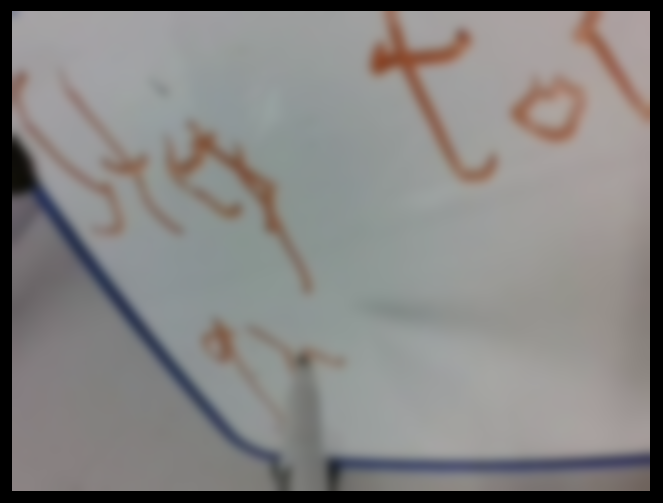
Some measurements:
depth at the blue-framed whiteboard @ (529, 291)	5.5 inches.
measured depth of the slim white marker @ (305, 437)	4.5 inches.
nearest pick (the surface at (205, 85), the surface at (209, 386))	The surface at (205, 85).
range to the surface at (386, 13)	4.1 inches.
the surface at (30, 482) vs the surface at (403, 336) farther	The surface at (30, 482).
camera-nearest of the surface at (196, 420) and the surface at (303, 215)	The surface at (303, 215).
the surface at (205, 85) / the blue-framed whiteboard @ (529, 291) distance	3.8 inches.
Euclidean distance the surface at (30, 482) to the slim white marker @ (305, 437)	12.8 inches.
